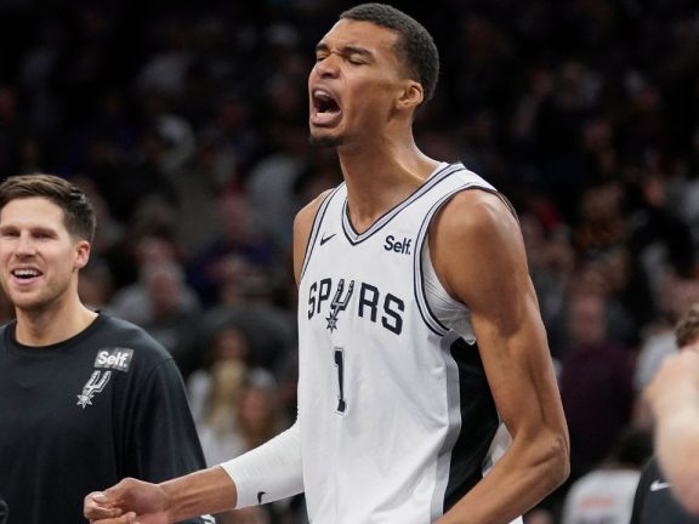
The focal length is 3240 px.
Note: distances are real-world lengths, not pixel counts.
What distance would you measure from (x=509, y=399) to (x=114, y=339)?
123 inches

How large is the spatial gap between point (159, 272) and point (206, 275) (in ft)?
7.93

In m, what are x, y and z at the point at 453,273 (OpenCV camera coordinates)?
(0.30, 0.03, 9.22)

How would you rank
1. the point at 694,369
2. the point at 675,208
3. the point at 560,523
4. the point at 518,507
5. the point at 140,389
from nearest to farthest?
the point at 694,369 → the point at 518,507 → the point at 140,389 → the point at 560,523 → the point at 675,208

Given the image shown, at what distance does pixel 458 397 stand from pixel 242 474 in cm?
99

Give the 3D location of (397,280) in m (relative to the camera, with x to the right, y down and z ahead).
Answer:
(0.14, 0.05, 9.43)

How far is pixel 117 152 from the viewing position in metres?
28.9

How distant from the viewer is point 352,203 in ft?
32.9

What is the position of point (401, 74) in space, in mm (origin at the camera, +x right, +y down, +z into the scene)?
(158, -573, 9882)

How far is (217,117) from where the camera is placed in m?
30.0

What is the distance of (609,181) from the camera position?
25.4 meters

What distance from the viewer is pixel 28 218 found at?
12019mm

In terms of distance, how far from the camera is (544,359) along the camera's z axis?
354 inches

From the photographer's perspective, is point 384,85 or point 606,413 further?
point 606,413

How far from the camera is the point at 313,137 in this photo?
32.2 feet

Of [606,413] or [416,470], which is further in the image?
[606,413]

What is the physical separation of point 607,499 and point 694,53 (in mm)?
12344

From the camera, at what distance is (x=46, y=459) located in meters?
11.3

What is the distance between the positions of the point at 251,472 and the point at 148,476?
1.20 metres

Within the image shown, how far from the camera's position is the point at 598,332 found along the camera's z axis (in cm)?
2129

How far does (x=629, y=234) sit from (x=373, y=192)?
14.3 metres

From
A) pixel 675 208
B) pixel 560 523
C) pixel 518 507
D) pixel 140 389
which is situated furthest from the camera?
pixel 675 208
